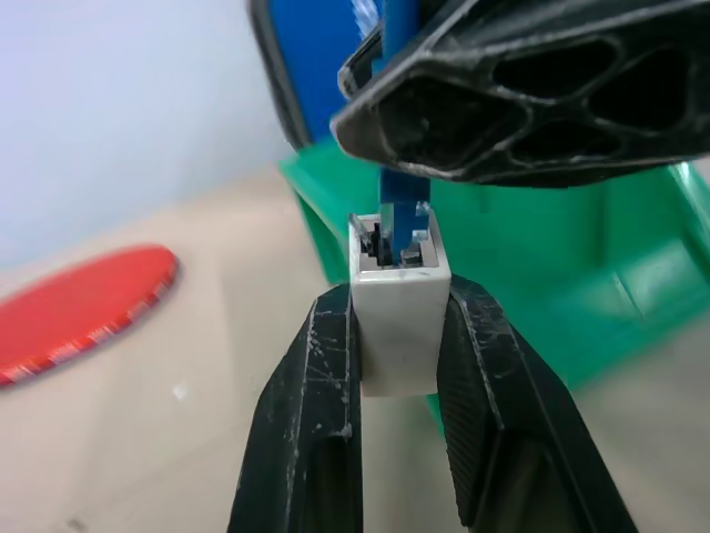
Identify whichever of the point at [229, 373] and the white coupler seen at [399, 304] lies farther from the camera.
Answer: the point at [229, 373]
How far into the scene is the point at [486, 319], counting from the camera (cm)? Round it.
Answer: 7 cm
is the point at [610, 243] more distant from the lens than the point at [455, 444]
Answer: yes
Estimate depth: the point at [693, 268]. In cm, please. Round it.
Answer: 15 cm
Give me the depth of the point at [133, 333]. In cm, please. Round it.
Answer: 31 cm
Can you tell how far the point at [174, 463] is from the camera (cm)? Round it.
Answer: 19 cm
